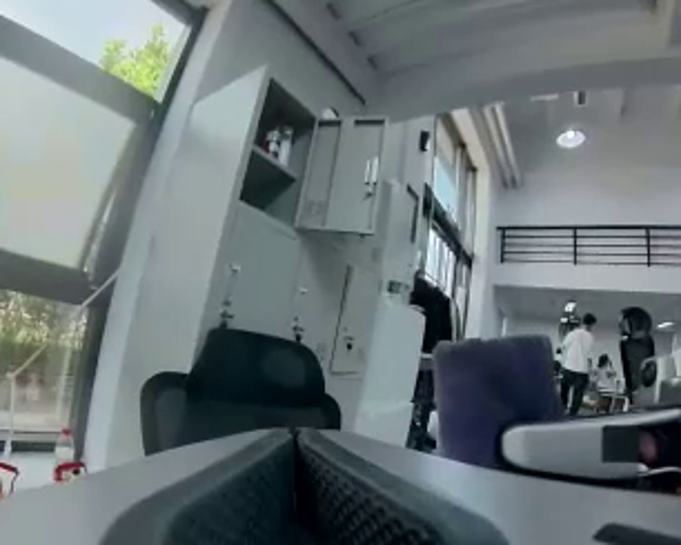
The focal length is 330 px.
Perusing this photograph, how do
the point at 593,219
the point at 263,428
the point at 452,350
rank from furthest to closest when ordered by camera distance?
the point at 593,219, the point at 263,428, the point at 452,350

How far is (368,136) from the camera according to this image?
1123mm

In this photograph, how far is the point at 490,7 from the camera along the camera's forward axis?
1.590 metres

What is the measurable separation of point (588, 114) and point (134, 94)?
702.7 cm

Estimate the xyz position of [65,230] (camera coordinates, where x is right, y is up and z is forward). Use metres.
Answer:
(-1.152, 0.178, 1.144)

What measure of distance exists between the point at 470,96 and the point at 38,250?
2.541m

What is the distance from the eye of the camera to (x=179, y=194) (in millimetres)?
1040

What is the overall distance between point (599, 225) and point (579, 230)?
0.381 metres

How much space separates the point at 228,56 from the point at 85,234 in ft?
3.377

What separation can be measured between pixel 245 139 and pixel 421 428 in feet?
8.397

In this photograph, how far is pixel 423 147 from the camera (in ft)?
10.772

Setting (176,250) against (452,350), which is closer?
(452,350)

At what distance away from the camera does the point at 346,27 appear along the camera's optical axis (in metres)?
1.901

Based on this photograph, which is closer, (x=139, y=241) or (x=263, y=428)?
(x=263, y=428)

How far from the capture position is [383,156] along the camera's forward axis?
3.611 feet

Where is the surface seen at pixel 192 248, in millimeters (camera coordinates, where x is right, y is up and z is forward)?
(-423, 70, 906)

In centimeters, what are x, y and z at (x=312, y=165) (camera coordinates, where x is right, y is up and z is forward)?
(-9.3, 37.5, 114.6)

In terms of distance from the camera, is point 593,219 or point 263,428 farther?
point 593,219

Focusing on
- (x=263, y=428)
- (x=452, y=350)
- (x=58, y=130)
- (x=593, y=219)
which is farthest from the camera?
(x=593, y=219)

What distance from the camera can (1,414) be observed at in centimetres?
89.4

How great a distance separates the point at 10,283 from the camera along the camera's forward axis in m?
0.881

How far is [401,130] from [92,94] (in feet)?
8.062

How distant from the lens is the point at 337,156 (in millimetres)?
1129
